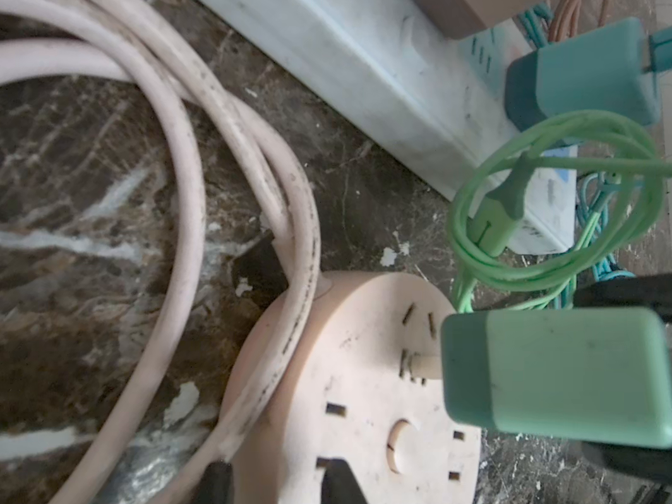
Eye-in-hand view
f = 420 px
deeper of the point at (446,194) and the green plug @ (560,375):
the point at (446,194)
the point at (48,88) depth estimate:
9cm
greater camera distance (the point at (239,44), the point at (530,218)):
the point at (530,218)
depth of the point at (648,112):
18cm
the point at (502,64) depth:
20cm
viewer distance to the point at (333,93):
15cm
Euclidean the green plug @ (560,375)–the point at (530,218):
13cm
